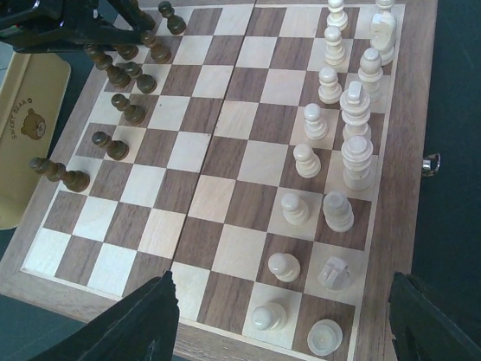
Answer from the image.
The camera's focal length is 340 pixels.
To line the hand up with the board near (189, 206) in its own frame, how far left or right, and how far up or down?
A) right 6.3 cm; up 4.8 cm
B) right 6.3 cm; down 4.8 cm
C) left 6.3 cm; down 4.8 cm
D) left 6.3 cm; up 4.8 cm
C) left 6.3 cm; down 4.8 cm
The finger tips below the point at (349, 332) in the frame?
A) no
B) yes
A) no
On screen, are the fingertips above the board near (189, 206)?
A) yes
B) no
B) no
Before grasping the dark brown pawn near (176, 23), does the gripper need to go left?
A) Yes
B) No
A) Yes
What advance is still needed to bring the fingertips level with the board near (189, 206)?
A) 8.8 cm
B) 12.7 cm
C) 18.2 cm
B) 12.7 cm
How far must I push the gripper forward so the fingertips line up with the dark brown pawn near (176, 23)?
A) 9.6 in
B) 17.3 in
A) 9.6 in
